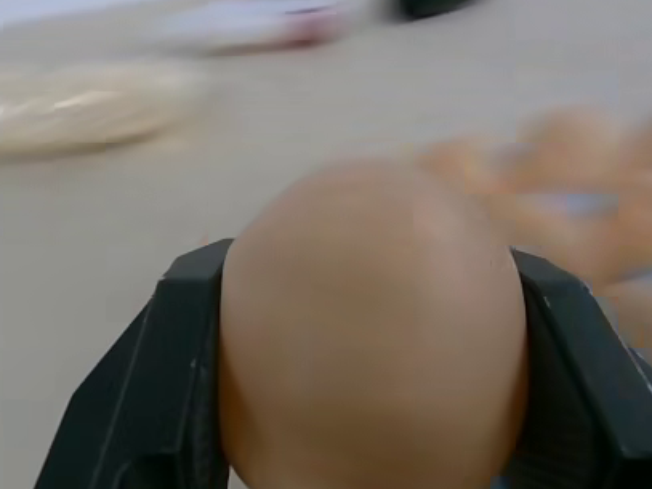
Work out whether the spot at (95, 141) or the spot at (101, 372) is the more distant one.
It would be the spot at (95, 141).
The spot at (98, 88) or the spot at (128, 340): which one is nearer the camera?
The spot at (128, 340), by the look of it.
How much distance separates the camera from the spot at (401, 231)?
It's about 0.070 metres away.
How far is the spot at (482, 436) from me, looking through this camera?
Looks like 0.068 metres.
From where this photo was taken, how far away is the spot at (77, 420)?
Close to 0.062 metres.
Between the spot at (77, 420) and the spot at (401, 231), what's the distance?
Roughly 0.039 metres in a straight line.
